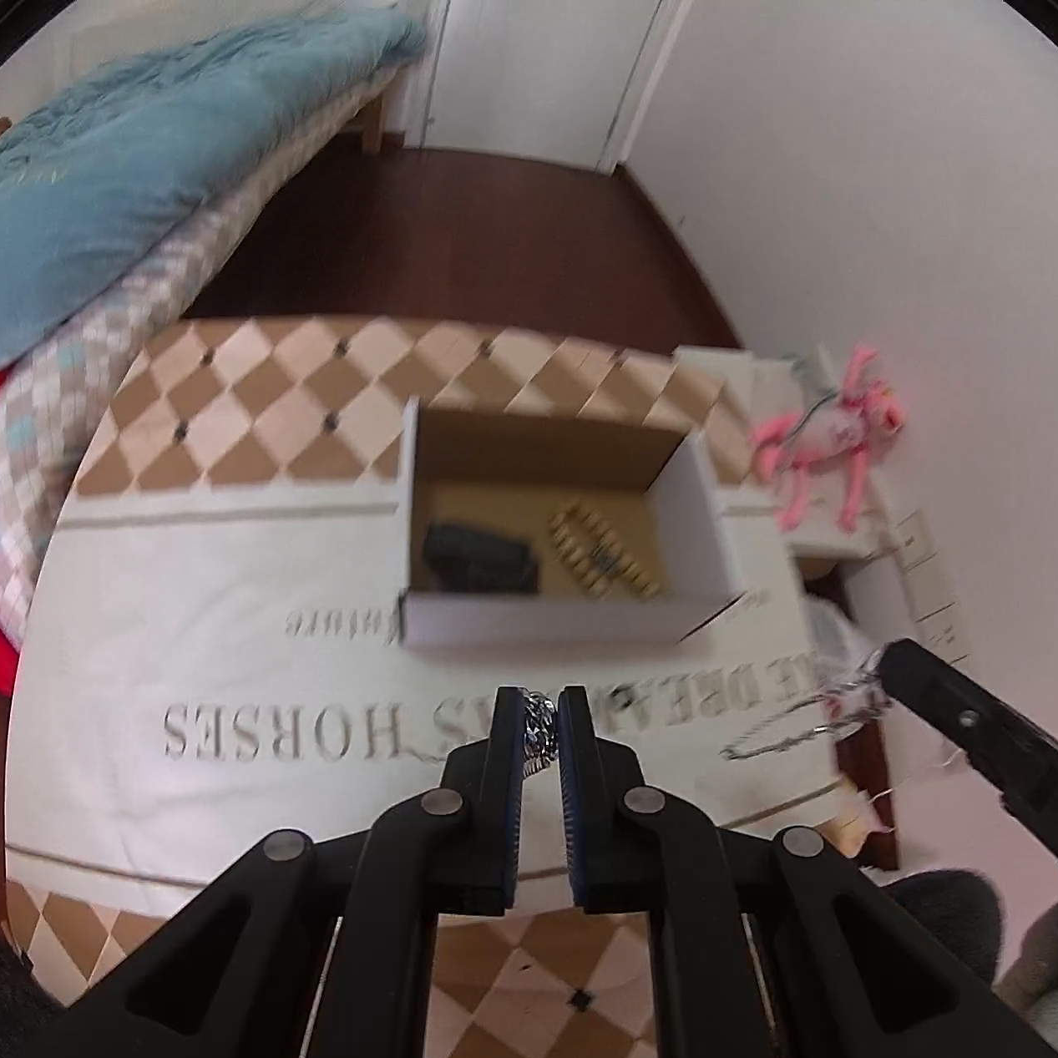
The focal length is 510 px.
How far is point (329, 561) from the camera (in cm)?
29.5
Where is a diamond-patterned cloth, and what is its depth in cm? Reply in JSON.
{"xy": [220, 401], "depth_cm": 32.7}
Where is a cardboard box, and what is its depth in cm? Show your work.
Pixel: (498, 473)
Edge pixels: (409, 524), (720, 522)
Apparent size = √((720 - 409)² + (524 - 522)²) = 311 px
Real size ≈ 19.2 cm
Depth = focal length · real size / apparent size = 510 · 19.2 / 311 = 31.5 cm
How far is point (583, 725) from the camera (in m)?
0.104
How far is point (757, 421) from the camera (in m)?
0.854
